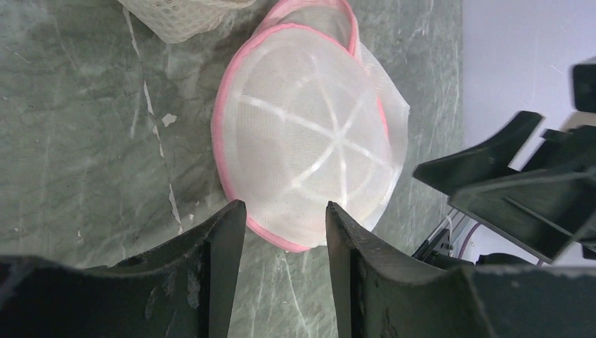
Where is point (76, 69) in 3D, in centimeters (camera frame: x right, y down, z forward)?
(-10.4, -4.8, 14.1)

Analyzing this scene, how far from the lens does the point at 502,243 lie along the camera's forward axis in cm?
67.7

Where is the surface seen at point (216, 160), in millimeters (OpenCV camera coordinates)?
(-46, -6, 174)

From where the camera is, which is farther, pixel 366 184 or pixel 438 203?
pixel 438 203

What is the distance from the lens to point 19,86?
5.00 inches

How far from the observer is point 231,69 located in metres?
0.173

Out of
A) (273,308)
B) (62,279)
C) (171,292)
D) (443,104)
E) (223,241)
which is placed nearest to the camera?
(62,279)

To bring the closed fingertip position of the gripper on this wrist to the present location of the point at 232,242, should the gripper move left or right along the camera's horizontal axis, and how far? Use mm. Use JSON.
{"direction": "left", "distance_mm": 20}

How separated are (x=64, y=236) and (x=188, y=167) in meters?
0.070

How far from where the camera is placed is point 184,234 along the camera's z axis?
99mm

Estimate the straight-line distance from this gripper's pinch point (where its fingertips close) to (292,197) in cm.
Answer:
4.2

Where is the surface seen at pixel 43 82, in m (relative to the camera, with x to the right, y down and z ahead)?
(-0.112, -0.039, 0.133)

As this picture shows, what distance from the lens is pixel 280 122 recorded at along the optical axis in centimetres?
18.2

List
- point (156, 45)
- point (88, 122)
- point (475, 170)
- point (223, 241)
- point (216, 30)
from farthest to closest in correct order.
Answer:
point (475, 170) > point (216, 30) > point (156, 45) > point (88, 122) > point (223, 241)

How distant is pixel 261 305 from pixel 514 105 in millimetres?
614

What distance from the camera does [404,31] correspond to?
38.7cm

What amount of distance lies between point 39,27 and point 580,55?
0.709m

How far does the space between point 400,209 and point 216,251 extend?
35.8cm

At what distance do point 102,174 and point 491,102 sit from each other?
0.685 metres

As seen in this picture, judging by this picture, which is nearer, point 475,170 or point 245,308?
point 245,308

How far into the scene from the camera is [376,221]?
0.854ft

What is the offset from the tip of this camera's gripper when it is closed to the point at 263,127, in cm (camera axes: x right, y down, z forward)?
(-1.4, -4.3, 2.8)

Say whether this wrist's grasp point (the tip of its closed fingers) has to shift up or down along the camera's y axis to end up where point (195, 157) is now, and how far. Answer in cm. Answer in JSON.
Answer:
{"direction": "up", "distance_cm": 2.6}

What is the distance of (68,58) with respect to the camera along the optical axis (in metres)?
0.138

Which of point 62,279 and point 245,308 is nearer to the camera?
point 62,279

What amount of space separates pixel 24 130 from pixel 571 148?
34.2 cm

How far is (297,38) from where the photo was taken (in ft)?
0.656
